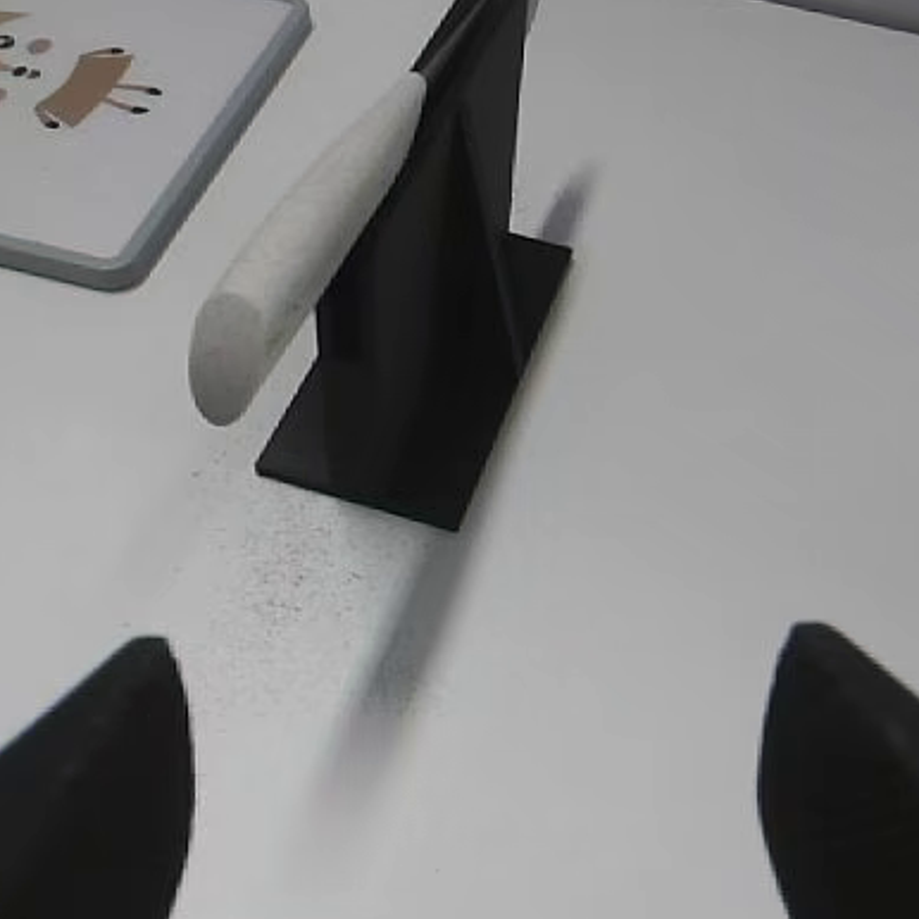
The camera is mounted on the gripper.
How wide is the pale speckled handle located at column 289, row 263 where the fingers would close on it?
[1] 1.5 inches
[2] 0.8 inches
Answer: [2]
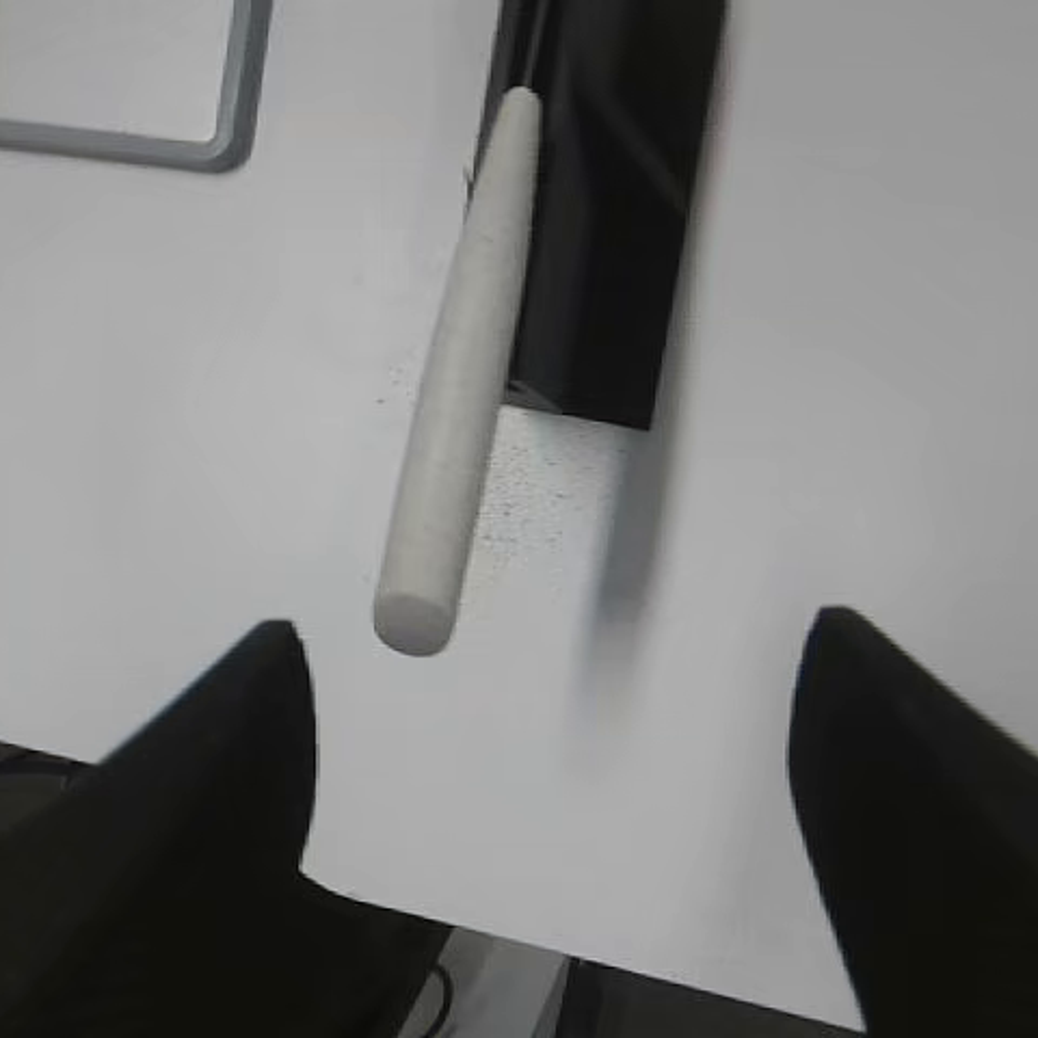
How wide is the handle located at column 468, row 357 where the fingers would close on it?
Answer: 0.7 inches
